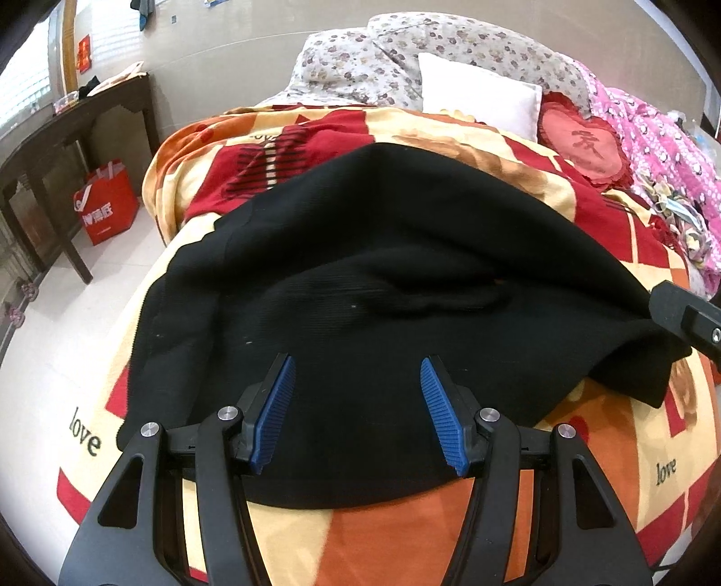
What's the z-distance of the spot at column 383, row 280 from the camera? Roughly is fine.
It's roughly 8 in from the lens.
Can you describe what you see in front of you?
A piece of black fabric is spread over a colourful patterned blanket on a bed, with pillows at the back, a dark wooden table and a red bag to the left, and my two gripper fingers in the foreground.
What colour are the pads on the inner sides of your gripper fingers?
Blue
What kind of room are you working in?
A bedroom
